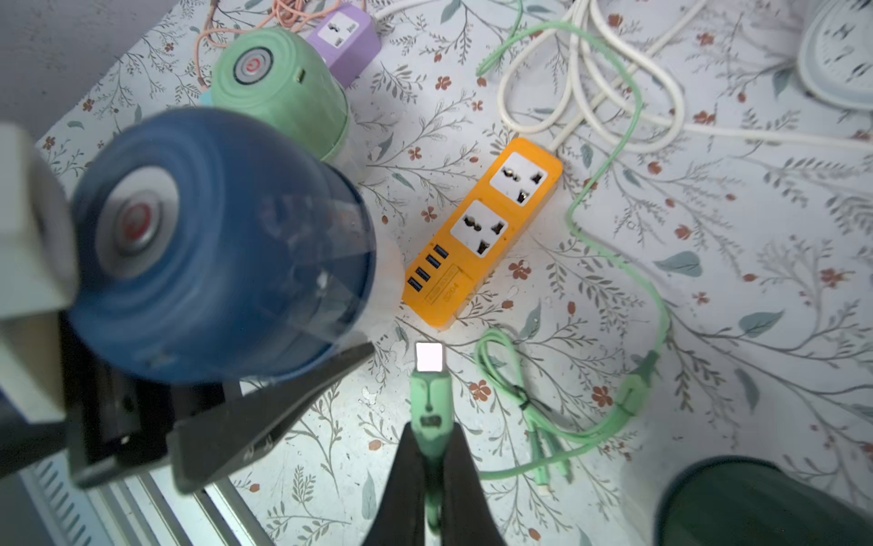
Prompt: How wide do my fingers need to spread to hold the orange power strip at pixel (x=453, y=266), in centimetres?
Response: 5.1 centimetres.

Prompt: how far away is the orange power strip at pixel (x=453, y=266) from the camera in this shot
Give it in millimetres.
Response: 235 millimetres.

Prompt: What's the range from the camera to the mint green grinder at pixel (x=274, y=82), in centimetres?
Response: 19.8 centimetres.

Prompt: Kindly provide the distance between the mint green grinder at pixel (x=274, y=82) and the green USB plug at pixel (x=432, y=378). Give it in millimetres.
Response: 210 millimetres.

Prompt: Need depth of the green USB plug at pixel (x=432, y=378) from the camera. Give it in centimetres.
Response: 8.0 centimetres.

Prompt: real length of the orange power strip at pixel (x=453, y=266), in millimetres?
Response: 159 millimetres.

